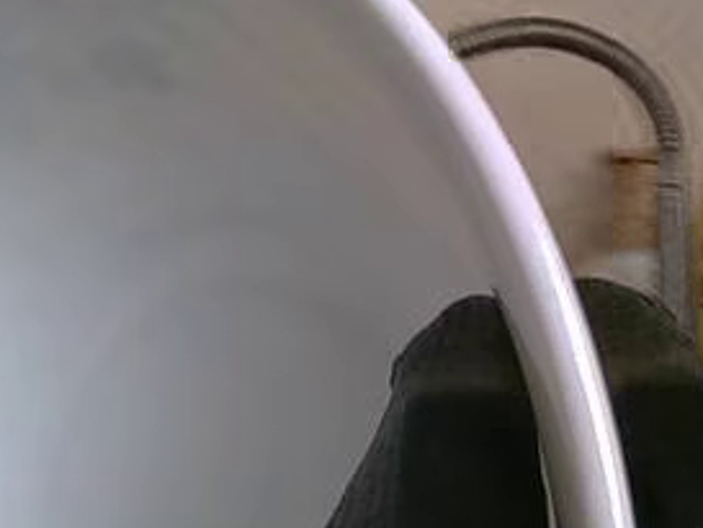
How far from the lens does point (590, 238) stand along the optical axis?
59.8 cm

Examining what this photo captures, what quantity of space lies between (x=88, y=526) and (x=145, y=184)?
0.047 metres

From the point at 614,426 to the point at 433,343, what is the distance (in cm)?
1.5

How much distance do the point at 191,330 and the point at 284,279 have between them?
0.016 meters

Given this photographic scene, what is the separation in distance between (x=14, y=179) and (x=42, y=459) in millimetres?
38

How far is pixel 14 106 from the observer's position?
0.130 metres

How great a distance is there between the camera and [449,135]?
7.0cm

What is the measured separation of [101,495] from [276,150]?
0.056m

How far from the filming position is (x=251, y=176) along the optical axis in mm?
121

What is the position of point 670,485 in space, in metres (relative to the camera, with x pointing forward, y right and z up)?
(0.062, 0.019, -0.013)

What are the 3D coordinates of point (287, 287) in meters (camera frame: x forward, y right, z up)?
(0.125, -0.007, -0.003)

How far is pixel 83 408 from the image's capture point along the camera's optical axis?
5.59 inches

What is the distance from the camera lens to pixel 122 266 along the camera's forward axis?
136mm

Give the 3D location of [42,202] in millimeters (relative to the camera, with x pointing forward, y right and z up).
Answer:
(137, -39, 8)

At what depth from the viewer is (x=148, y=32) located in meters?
0.113

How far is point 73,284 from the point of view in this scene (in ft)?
0.459

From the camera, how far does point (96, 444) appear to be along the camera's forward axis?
142 mm
